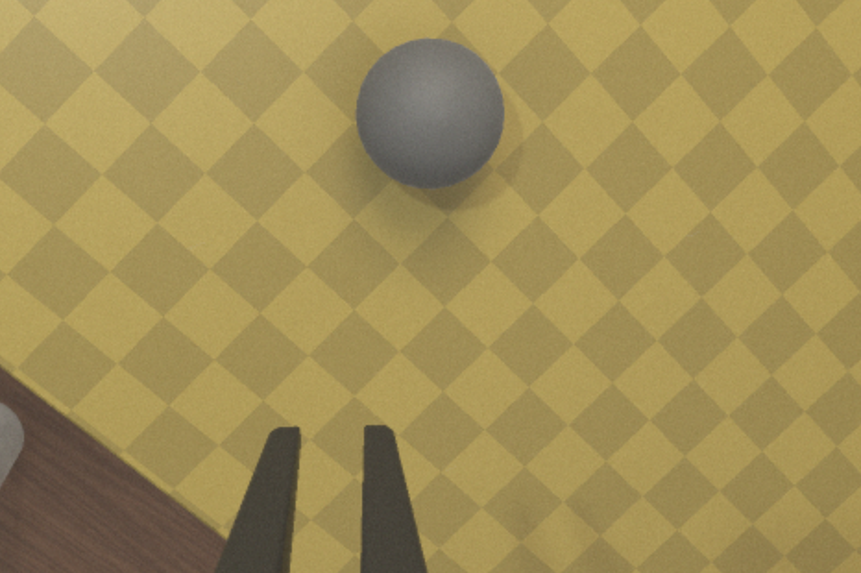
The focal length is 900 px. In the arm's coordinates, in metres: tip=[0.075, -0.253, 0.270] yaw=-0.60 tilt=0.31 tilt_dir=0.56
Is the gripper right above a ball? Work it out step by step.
Ball: pixel (429, 113)
Going straight down, the gripper lands at: (292, 204)
Offset right in the image ≈ 0.048 m
Offset up in the image ≈ 0.041 m
Image right, in the arm's axes = (cos(yaw), sin(yaw)) = (cos(-0.60), sin(-0.60)) = (0.825, -0.565)
Image up, in the arm's axes = (-sin(yaw), cos(yaw)) = (0.565, 0.825)
Move = offset right × image right + offset up × image up = 0.048 × (0.825, -0.565) + 0.041 × (0.565, 0.825) = (0.063, 0.007) m
New position = tip + move = (0.075, -0.253) + (0.063, 0.007) = (0.138, -0.246) m
Distance to move = √(0.063² + 0.007²) = 0.063 m
Lined up (within 0.02 m)? 0.063 ≥ 0.02, so no
